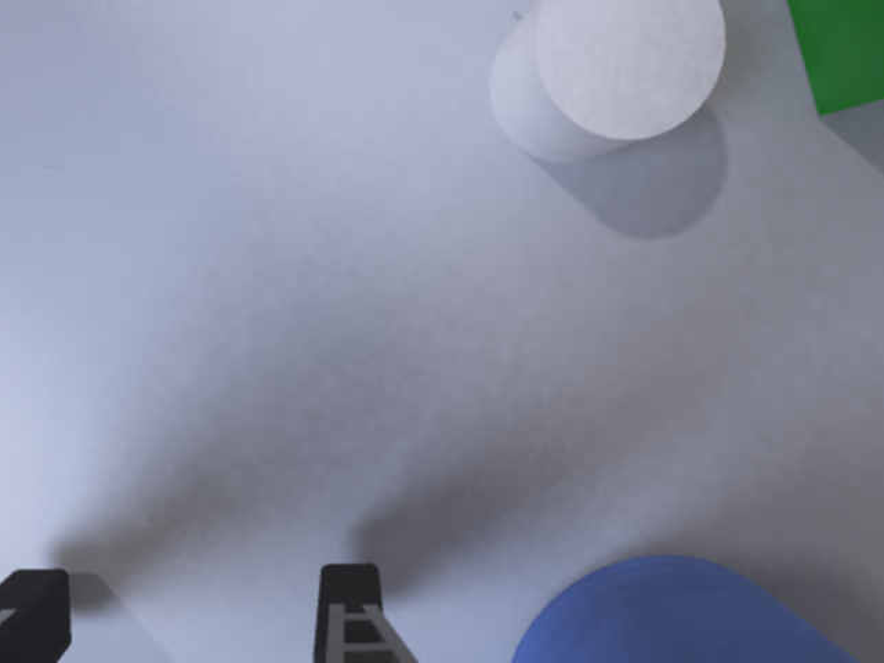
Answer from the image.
> Check whether the end effector's approach axis comes within 0.03 m of the surface at 394,340. (yes/no)
no
> Please tell me if, in the camera image, the end effector must shift up or down to be aimed at the cylinder at 604,73.
up
> What's the planar correction from the current tool axis to the surface at 533,555? Roughly is fine.
right 0.06 m, up 0.01 m
> In gripper terms, how much left/right and up/down until the tool tip points at the surface at 466,649? Roughly is fine.
right 0.05 m, down 0.01 m
> how far do the fingers have to go forward to get to the surface at 533,555
Roughly is fine.
about 0.01 m
> Forward distance along the tool axis, fingertips to the surface at 466,649? Roughly is fine.
about 0.01 m
> How far left/right must the TCP travel to sit in line with the cylinder at 604,73? Roughly is fine.
right 0.06 m
